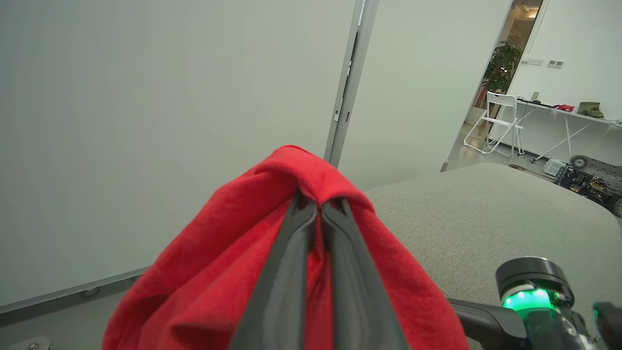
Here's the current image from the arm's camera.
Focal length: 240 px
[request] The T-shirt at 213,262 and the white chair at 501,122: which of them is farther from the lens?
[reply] the white chair
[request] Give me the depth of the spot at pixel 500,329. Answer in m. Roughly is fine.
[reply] 0.12 meters
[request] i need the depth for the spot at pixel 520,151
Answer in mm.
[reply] 3401 millimeters
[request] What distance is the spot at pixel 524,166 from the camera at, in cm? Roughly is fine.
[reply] 285 centimeters
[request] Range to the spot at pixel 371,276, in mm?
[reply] 62 millimeters
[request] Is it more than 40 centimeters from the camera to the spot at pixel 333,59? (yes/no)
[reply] yes
